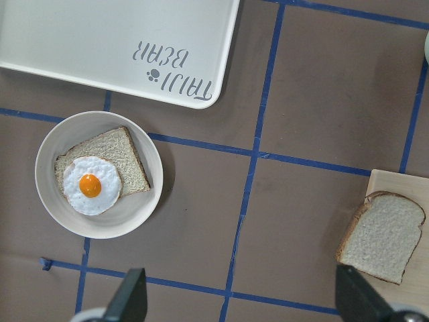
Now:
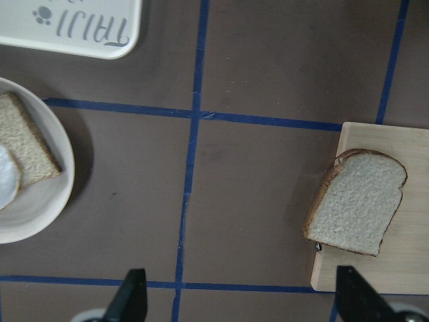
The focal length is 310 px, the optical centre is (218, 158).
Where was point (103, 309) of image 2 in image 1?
[162, 307]
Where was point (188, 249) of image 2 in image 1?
[238, 263]
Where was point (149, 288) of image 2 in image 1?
[202, 293]
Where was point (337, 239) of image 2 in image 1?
[365, 266]
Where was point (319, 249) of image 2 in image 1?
hidden
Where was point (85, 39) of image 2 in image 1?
[180, 93]
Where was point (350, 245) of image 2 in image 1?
[377, 272]
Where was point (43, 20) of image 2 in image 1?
[153, 78]
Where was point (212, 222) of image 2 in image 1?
[260, 241]
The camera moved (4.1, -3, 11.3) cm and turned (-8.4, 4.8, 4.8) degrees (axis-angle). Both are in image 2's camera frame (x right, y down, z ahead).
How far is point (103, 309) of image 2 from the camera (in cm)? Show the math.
In image 1: (162, 307)
Lens distortion: small
With the camera's turn undone = (162, 307) rotated by (8.4, -4.8, -4.8) degrees = (149, 261)
Parallax in y = 261 − 309 = -48 px
Pixels from centre = 261 − 158 = 103 px
Depth = (focal length × move down − pixels from centre × move ahead) ÷ parallax = (310 × (-3) − 103 × 11.3) ÷ (-48) = (-930 − 1163.9) ÷ (-48) = -2093.9 ÷ (-48) = 43.6 cm
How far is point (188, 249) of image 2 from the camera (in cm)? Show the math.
In image 1: (238, 263)
Lens distortion: small
With the camera's turn undone = (238, 263) rotated by (8.4, -4.8, -4.8) degrees = (218, 213)
Parallax in y = 213 − 249 = -36 px
Pixels from centre = 213 − 158 = 55 px
Depth = (focal length × move down − pixels from centre × move ahead) ÷ parallax = (310 × (-3) − 55 × 11.3) ÷ (-36) = (-930 − 621.5) ÷ (-36) = -1551.5 ÷ (-36) = 43.1 cm
